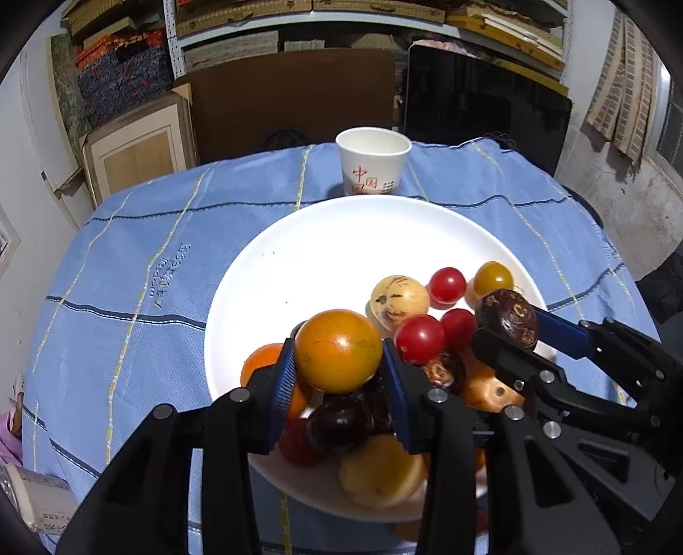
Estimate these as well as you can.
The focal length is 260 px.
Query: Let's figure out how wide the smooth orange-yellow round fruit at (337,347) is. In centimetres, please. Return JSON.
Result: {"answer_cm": 3.6}
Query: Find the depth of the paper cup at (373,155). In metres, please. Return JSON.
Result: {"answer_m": 0.206}
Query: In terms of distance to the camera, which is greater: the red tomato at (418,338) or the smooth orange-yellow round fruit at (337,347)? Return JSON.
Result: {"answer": "red tomato"}
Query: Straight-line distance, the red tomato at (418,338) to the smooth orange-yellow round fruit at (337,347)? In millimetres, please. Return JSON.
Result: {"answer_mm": 60}
